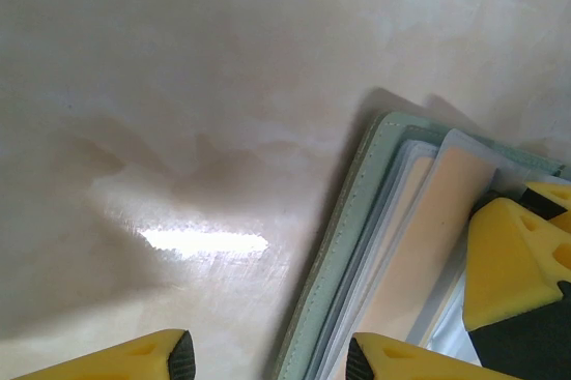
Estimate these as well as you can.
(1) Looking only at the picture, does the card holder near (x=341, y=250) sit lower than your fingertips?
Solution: No
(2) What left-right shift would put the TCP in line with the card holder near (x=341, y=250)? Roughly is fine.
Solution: Right 2 cm
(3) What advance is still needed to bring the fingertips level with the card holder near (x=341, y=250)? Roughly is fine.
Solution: Roughly 3 cm
